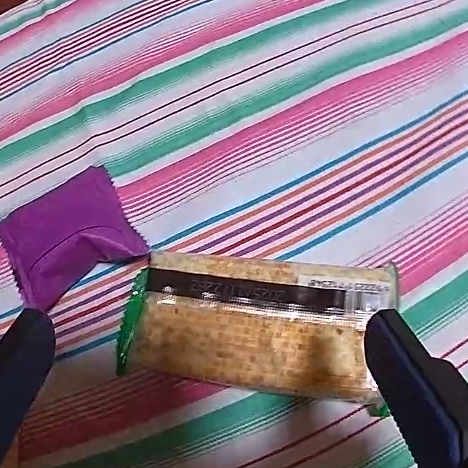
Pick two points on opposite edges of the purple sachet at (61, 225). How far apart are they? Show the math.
True span: about 4.3 cm
Edges: (45, 193), (86, 276)
Apparent span = sqrt((86 - 45)^2 + (276 - 193)^2) = 93 px
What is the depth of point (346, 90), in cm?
22.7
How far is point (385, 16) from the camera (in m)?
0.254
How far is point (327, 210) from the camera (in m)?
0.196
